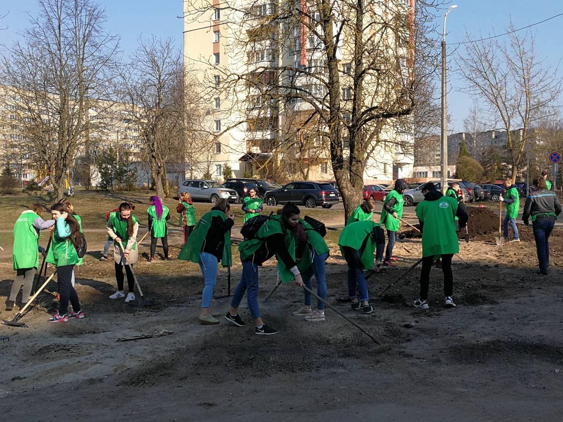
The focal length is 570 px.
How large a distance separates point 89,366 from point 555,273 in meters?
8.31

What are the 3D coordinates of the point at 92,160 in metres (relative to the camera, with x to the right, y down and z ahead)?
(-13.30, -3.57, 40.63)

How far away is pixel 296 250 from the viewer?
716cm

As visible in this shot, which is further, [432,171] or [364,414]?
[432,171]

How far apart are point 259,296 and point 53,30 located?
63.7ft

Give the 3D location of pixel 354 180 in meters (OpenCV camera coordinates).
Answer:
(2.12, -0.88, 16.21)

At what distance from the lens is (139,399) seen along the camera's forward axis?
5.14 metres

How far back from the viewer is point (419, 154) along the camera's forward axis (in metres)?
48.4

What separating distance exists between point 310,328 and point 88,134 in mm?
21634

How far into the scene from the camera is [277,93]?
15487mm

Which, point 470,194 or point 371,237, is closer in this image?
point 371,237

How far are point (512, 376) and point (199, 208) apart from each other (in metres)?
25.2

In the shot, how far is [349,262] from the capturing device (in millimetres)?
7934

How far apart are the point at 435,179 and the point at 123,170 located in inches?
1311

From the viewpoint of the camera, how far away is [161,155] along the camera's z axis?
32.8 meters

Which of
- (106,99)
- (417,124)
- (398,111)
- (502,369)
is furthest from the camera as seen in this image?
(106,99)

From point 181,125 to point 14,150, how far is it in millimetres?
8869

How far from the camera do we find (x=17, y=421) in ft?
15.5

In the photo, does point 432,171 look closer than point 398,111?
No

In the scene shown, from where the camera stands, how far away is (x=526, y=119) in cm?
2937

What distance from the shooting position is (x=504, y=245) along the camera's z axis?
48.1 ft

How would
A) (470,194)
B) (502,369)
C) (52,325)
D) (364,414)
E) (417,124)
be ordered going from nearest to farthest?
(364,414)
(502,369)
(52,325)
(417,124)
(470,194)

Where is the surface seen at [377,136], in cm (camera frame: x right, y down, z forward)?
(268, -209, 1564)
